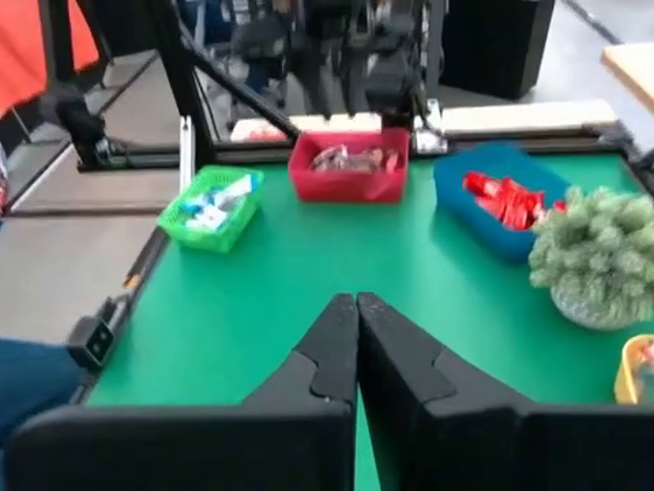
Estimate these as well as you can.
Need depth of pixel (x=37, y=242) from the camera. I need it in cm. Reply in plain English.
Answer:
In this image, the depth of pixel (x=37, y=242) is roughly 208.4 cm.
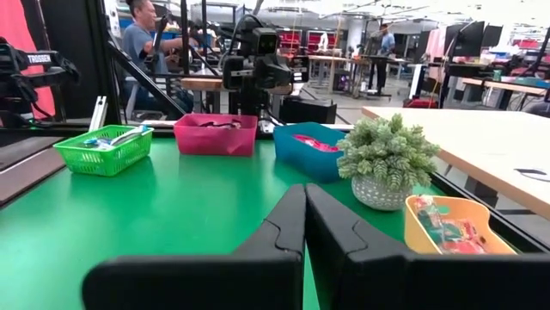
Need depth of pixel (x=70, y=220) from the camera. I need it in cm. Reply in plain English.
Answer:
In this image, the depth of pixel (x=70, y=220) is roughly 38.1 cm.
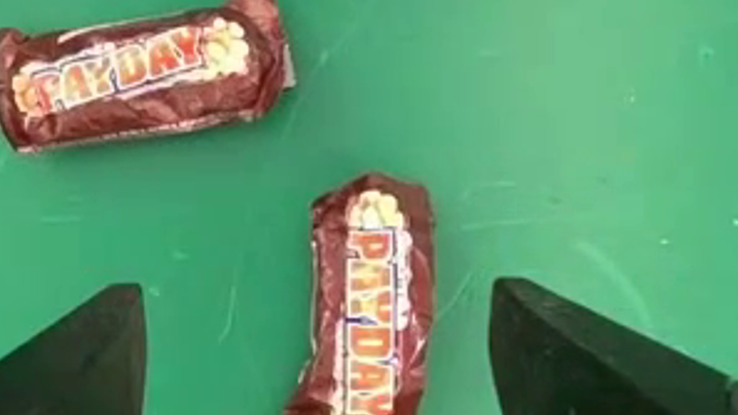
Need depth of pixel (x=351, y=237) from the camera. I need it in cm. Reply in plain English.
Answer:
In this image, the depth of pixel (x=351, y=237) is roughly 24.0 cm.
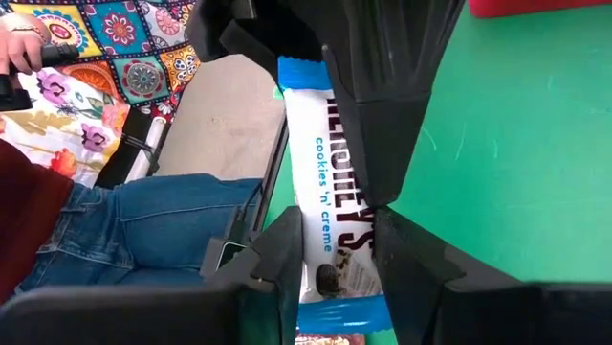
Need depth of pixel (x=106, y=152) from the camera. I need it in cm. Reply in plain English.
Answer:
In this image, the depth of pixel (x=106, y=152) is roughly 181.4 cm.
